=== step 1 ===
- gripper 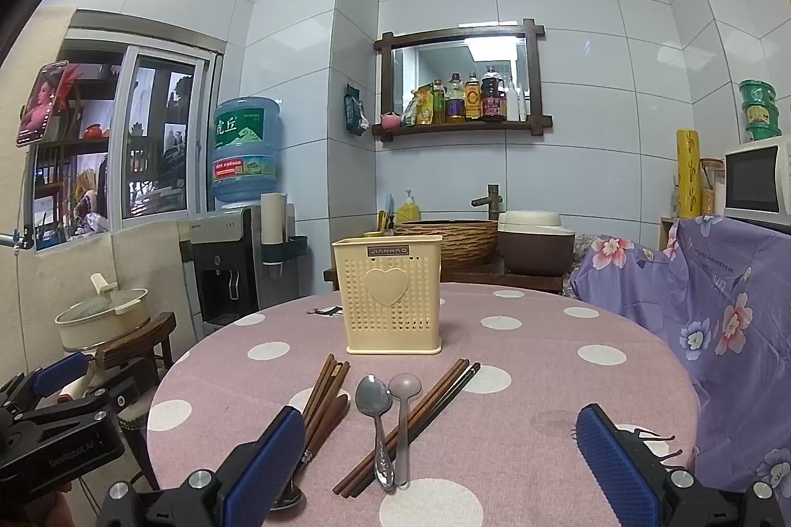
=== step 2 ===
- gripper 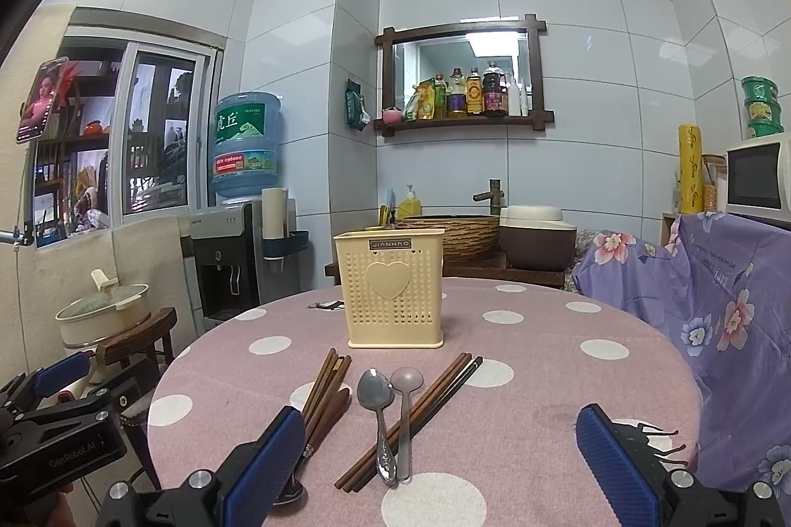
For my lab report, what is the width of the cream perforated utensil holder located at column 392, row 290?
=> About 13.0 centimetres
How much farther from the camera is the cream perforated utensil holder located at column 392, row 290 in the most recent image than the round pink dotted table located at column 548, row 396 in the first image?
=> 8.8 centimetres
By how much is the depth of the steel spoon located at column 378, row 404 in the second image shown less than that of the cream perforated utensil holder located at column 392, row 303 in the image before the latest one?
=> 12.0 centimetres
